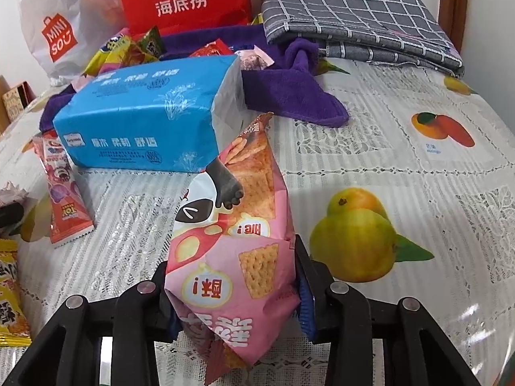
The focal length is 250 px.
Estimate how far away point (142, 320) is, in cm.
6.1
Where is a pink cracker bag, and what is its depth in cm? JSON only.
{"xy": [234, 254], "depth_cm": 7.7}
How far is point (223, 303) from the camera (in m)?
0.070
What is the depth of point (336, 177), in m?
0.160
